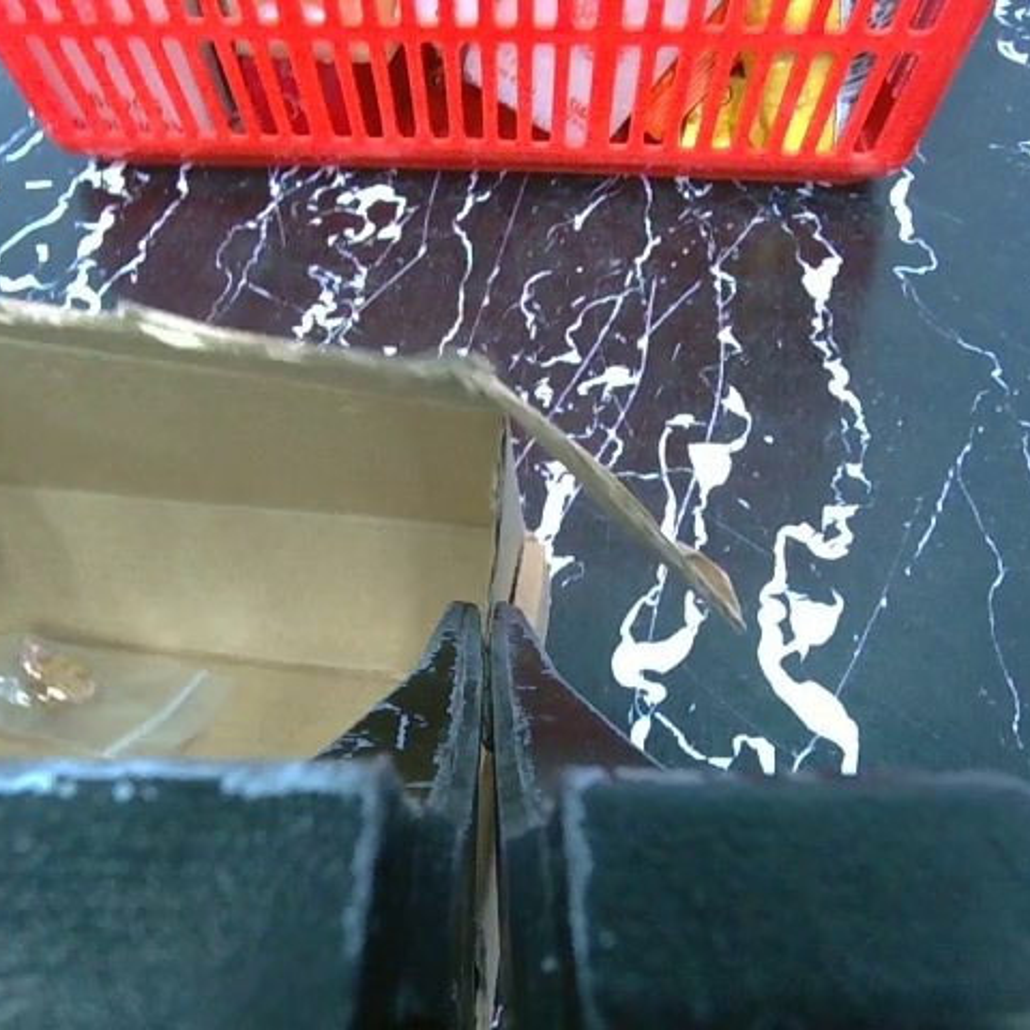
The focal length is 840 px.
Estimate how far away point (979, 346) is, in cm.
30.0
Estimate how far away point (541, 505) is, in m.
0.26
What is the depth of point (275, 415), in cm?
15.0
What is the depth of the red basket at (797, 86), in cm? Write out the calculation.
Real size ≈ 37.3 cm
Edge pixels: (22, 90), (945, 90)
Size in pixels = 945 - 22 = 923 px
Depth = focal length × real size / size in pixels = 840 × 37.3 / 923 = 33.9 cm
